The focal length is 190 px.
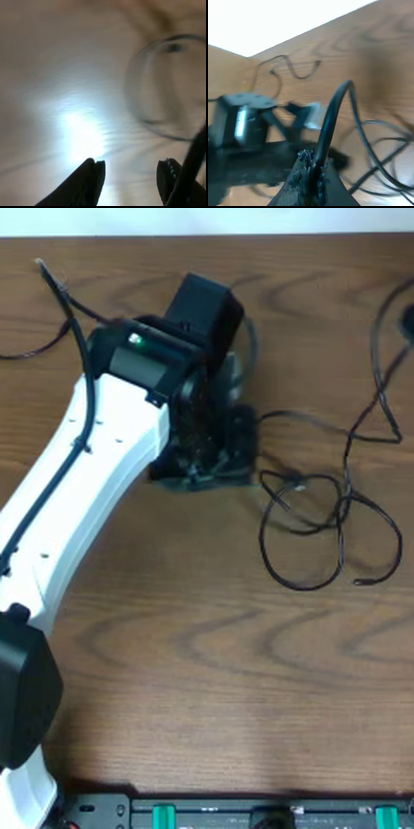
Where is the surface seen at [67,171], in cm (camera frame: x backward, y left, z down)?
(-27.5, 5.0, 9.8)

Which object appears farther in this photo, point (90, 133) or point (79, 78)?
point (90, 133)

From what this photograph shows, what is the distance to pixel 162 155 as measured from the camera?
29.4 cm

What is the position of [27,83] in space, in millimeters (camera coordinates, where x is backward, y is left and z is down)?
(-219, 82, -21)

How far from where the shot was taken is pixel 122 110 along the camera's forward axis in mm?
250

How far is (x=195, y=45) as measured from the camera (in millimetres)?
229

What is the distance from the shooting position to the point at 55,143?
0.254m

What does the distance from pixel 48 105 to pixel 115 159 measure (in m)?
0.127

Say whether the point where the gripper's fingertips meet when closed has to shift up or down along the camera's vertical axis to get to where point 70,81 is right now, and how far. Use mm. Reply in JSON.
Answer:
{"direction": "up", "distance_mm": 59}

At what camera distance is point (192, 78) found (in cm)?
24.7

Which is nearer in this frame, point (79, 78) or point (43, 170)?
point (79, 78)

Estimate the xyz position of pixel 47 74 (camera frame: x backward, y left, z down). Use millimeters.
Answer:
(-218, 61, -32)

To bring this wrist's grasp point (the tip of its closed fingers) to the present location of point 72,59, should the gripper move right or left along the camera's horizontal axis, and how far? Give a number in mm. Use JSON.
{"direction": "left", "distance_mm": 47}

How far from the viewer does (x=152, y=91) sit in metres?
0.245

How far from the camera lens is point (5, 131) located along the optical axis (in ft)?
0.778

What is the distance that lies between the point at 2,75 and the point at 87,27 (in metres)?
0.103

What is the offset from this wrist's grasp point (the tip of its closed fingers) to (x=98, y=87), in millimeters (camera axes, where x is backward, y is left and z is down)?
(-139, 19, -52)

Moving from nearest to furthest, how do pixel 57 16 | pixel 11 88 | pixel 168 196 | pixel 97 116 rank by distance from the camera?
pixel 168 196, pixel 57 16, pixel 11 88, pixel 97 116

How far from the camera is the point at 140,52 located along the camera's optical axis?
223 mm

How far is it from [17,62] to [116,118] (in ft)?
0.435

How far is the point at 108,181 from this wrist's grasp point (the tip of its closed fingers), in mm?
221

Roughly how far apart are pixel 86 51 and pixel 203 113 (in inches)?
7.93

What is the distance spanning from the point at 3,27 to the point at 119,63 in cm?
12.2

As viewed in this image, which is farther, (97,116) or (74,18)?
(97,116)

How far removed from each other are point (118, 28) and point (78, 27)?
0.143ft

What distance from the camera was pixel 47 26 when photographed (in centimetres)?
19.9

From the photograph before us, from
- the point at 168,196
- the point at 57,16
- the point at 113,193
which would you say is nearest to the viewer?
the point at 168,196
